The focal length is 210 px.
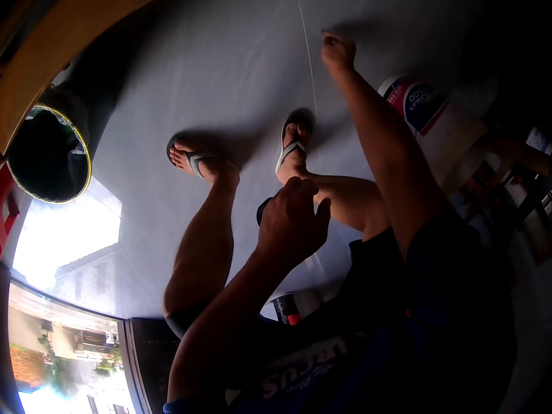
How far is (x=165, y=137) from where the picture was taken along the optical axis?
0.509 metres

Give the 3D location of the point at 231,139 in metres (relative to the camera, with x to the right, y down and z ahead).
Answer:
(-0.131, -0.204, 0.604)

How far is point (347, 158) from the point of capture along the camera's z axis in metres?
0.807

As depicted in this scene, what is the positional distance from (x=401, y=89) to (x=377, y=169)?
44.7 centimetres

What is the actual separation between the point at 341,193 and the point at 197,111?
42.2cm

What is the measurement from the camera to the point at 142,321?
62.43 inches

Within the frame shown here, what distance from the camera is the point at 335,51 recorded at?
0.344 m

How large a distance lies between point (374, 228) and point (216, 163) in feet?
1.400

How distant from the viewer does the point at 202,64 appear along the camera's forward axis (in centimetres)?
39.5

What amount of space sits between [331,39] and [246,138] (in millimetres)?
381

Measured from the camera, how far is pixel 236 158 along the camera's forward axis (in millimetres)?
663

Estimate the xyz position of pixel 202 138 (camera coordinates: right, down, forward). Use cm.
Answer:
(-21.7, -20.4, 58.2)

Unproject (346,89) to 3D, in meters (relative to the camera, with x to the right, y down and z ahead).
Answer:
(0.141, -0.232, 0.358)

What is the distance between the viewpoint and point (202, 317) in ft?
0.833

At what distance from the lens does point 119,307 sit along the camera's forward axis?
5.845 ft

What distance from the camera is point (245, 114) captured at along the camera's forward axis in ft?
1.795

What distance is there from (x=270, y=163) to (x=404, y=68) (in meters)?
0.614
